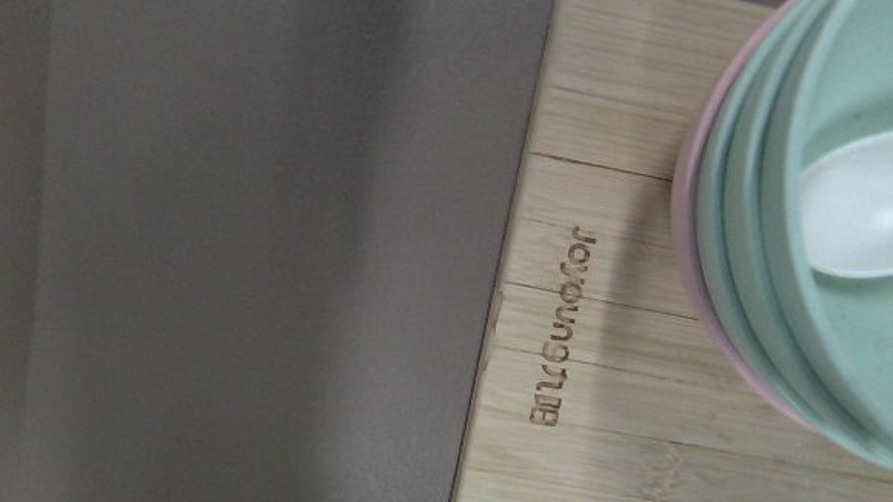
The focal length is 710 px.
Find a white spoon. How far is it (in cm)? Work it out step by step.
Position in the image: (867, 190)
Edges: (866, 137), (866, 277)
Apparent size = 277 - 137 = 140 px
Actual size ~ 3.6 cm
Depth = focal length * actual size / apparent size = 710 * 3.6 / 140 = 18.3 cm
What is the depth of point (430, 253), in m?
0.260
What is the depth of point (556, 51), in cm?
23.9
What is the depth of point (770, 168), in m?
0.145
